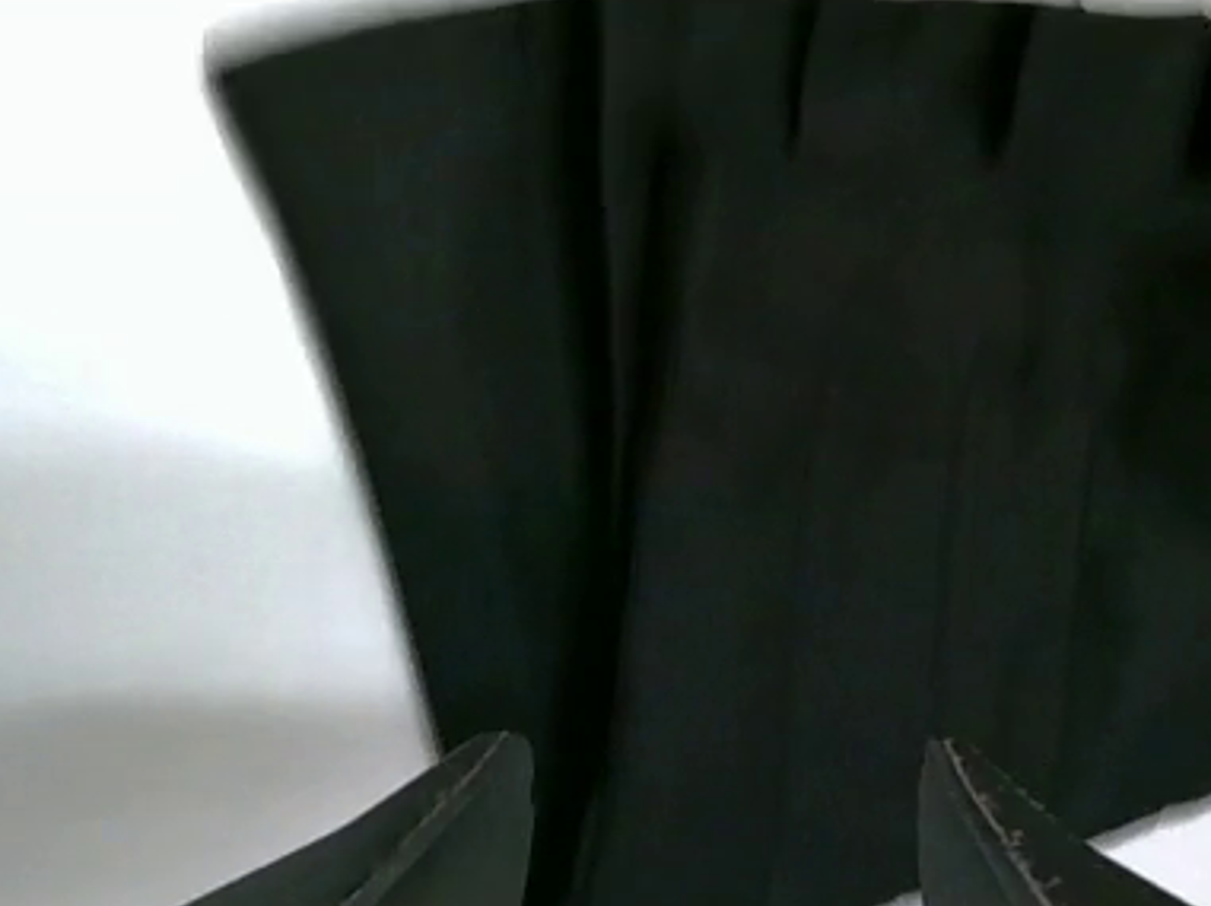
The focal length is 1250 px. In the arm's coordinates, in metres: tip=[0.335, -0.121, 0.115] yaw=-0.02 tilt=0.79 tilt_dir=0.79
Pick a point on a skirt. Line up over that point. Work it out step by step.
Skirt: pixel (1047, 424)
Where the gripper would land: (421, 565)
Offset right in the picture: about 0.156 m
Offset up in the picture: about 0.009 m
Picture right, in the arm's axes = (cos(yaw), sin(yaw)) = (cos(-0.02), sin(-0.02)) = (1.000, -0.020)
Picture up, in the arm's axes = (-sin(yaw), cos(yaw)) = (0.020, 1.000)
Move = offset right * picture right + offset up * picture up = 0.156 * (1.000, -0.020) + 0.009 * (0.020, 1.000) = (0.156, 0.006) m
Target = tip + move = (0.335, -0.121) + (0.156, 0.006) = (0.491, -0.115) m
Distance to move = sqrt(0.156^2 + 0.006^2) = 0.156 m
Lined up to begin with (within 0.02 m)? 0.156 >= 0.02, so no
